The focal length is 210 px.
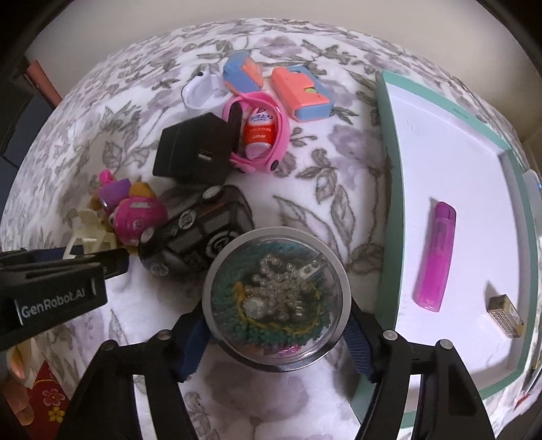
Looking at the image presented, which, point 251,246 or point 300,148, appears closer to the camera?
point 251,246

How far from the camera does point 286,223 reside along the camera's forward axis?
13.2 cm

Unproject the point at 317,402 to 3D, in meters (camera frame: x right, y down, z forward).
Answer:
(0.027, 0.105, 0.101)

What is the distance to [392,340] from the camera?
67 mm

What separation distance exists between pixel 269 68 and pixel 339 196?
176mm

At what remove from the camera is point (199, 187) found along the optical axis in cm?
14.1

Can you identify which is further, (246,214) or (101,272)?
(246,214)

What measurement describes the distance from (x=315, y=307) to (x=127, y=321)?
13.4cm

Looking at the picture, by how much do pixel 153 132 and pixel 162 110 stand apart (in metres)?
0.033

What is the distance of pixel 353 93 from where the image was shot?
164 millimetres

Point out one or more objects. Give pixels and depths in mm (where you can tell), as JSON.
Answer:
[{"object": "open box", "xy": [451, 190], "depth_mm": 131}, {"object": "round clear-lidded tin", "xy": [276, 298]}]

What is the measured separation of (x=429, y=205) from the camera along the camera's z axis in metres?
0.129

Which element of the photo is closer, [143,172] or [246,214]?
[246,214]

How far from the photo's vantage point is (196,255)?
10.0 cm

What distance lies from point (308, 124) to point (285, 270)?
0.126 metres

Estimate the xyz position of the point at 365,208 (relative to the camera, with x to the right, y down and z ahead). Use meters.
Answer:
(0.062, -0.020, 0.133)

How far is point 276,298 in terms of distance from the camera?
0.092 metres

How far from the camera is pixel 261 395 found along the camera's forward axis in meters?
0.104
